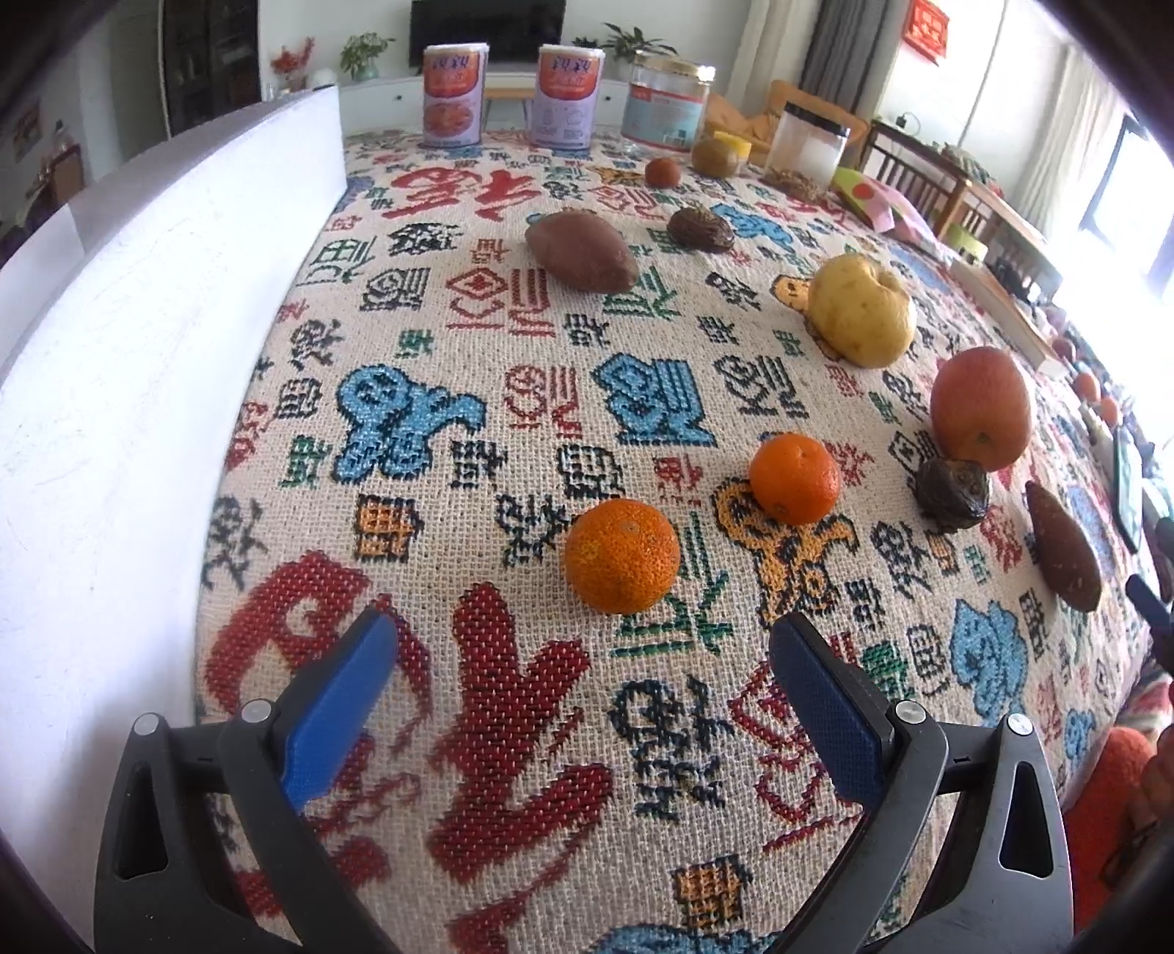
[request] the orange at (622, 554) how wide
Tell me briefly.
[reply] A grasp on the orange at (622, 554) requires a jaw opening of about 32 mm.
